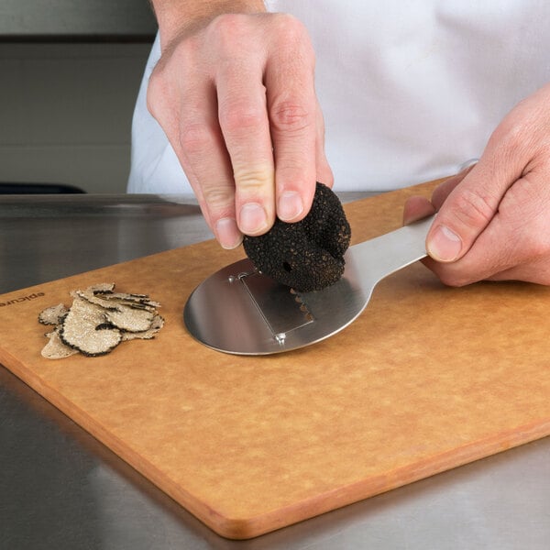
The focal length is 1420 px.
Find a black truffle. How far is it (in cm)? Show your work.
Pixel: (304, 246)
Opposite edges: (264, 274), (345, 217)
Apparent span = sqrt((345 - 264)**2 + (274 - 217)**2) = 99 px
Physical span ~ 4.7 cm
Depth = focal length * physical span / apparent span = 1420 * 4.7 / 99 = 67.4 cm
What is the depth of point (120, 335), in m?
0.69
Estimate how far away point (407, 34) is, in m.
0.90
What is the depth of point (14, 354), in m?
0.67
